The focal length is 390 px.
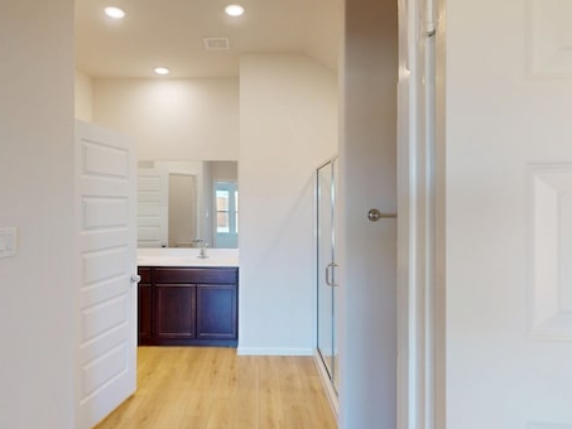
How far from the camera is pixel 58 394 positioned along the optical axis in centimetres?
178

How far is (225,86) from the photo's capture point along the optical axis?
4162mm

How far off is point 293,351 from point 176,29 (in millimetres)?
2949

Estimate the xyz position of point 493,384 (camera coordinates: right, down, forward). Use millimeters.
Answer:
(315, 260, 646)

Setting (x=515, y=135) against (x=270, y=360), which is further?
(x=270, y=360)

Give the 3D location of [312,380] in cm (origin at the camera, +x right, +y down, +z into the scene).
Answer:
(20, 130, 317)

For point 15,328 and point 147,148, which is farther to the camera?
point 147,148

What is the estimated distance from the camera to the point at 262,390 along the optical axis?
2947 millimetres

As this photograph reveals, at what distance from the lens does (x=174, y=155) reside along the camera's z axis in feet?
13.6

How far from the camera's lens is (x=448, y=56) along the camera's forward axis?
65 cm

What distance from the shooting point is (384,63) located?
183 cm

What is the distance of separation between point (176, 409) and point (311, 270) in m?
1.65

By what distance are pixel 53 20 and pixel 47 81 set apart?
11.4 inches

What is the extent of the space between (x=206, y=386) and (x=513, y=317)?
9.01 feet

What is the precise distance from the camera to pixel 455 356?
0.66 metres

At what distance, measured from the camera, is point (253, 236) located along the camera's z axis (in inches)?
143

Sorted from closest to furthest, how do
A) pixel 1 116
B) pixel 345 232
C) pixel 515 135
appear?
pixel 515 135
pixel 1 116
pixel 345 232

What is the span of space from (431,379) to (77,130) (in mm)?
2105

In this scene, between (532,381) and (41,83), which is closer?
(532,381)

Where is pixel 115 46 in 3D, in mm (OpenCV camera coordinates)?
(-1480, -1462, 3258)

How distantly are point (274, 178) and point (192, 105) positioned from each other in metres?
1.32

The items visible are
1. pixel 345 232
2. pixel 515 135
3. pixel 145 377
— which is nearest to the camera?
pixel 515 135

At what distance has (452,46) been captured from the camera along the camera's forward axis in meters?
0.65
